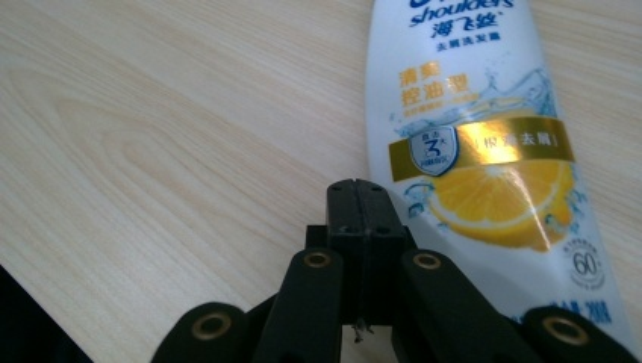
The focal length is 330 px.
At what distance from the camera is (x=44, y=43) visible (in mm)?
183

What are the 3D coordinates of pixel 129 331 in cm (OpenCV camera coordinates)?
(-7.3, 5.7, 12.5)

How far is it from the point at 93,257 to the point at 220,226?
0.057m

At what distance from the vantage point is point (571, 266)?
0.092 metres

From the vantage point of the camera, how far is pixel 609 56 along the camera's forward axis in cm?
13.1

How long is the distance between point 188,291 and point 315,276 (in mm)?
82

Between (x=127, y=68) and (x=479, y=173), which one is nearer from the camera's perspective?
(x=479, y=173)

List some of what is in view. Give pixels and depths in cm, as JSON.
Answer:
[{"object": "bottle", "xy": [468, 142], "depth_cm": 10.6}]

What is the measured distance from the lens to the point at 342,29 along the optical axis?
0.156 meters

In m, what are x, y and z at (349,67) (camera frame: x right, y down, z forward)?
(0.013, -0.052, 0.148)

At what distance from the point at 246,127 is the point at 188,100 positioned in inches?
1.35

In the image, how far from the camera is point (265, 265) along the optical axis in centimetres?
12.5

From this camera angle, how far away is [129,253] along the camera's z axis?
5.32 inches

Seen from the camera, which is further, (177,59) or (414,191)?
(177,59)

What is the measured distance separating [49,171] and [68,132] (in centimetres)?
2.1

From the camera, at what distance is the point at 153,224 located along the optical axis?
0.451ft

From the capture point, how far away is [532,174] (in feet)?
0.321
